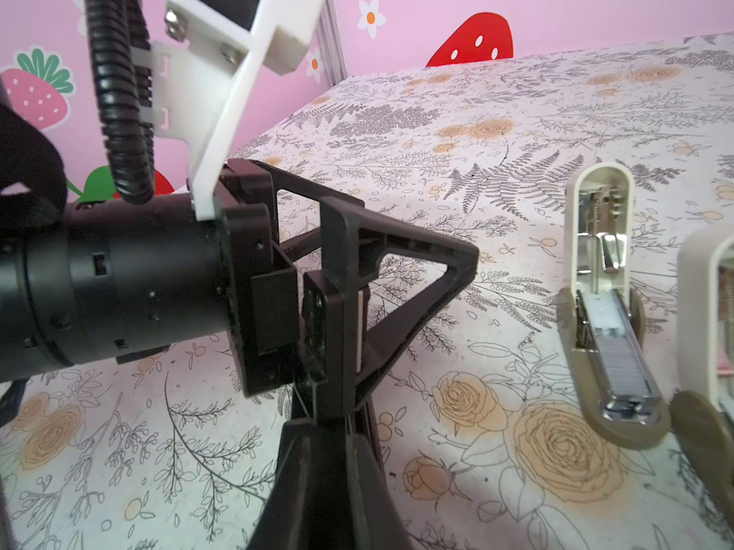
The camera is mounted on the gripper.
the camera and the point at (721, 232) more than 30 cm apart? No
